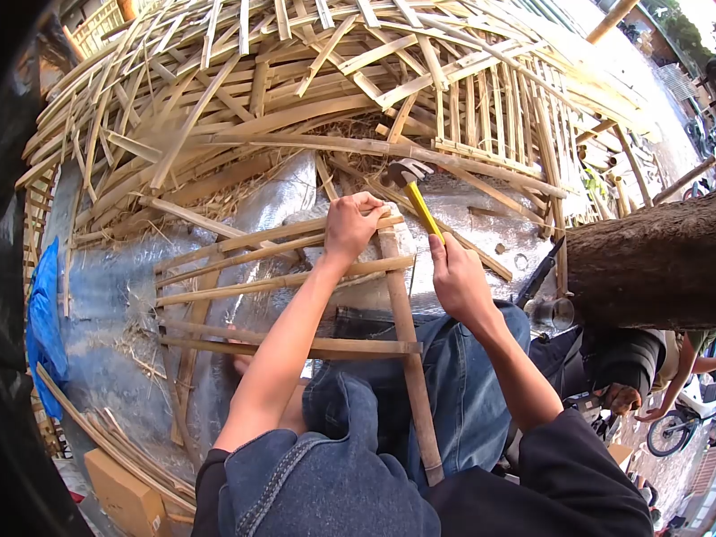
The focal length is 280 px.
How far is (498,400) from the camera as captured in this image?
1.302 ft

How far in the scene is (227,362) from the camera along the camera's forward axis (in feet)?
1.51

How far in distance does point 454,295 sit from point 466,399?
0.21m

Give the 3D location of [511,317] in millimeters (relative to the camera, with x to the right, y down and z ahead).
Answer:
(266, 88, 422)

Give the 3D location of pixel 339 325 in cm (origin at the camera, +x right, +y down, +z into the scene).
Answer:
(-3.6, 10.5, 50.5)

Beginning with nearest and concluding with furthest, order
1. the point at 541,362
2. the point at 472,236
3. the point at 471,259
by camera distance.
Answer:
the point at 471,259, the point at 541,362, the point at 472,236

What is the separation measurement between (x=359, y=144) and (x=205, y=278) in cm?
41.1

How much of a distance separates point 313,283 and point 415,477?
0.33m

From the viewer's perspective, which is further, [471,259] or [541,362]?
[541,362]

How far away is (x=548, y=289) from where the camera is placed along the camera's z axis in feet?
1.83

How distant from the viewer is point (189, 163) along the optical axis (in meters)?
0.55

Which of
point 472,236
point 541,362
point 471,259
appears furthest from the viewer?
point 472,236

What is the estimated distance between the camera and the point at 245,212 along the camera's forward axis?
561mm

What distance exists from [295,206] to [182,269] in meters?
0.29

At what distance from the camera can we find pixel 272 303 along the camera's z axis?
0.53 meters

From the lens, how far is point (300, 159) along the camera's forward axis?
23.84 inches

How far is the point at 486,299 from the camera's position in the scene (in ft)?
1.03

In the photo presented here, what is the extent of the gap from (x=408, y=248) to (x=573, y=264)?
1.438 feet

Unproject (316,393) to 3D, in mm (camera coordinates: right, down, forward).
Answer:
(-75, 214, 434)

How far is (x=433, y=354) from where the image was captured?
439 millimetres

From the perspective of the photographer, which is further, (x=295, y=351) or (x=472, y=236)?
(x=472, y=236)

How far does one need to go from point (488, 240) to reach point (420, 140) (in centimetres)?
31.1
